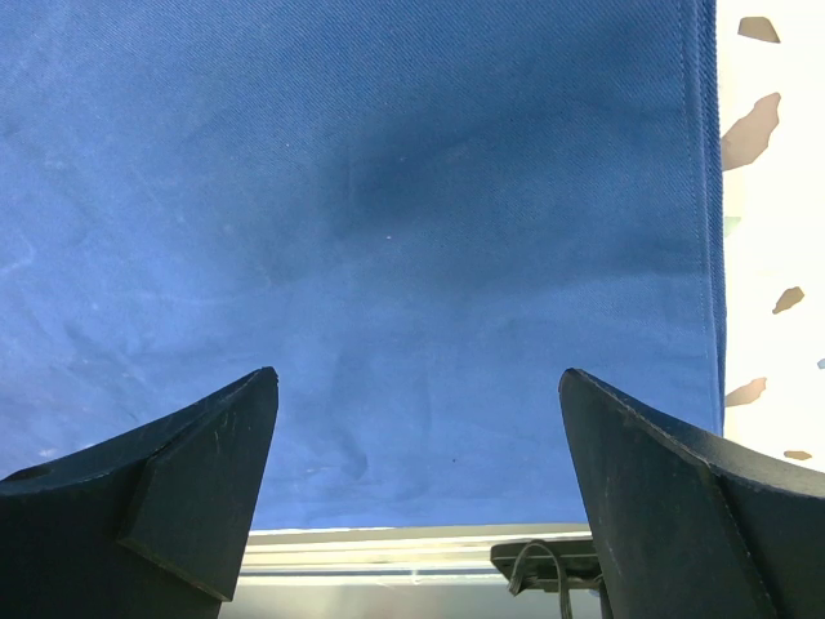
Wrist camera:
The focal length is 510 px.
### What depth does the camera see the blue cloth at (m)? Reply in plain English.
Somewhere near 0.149 metres.

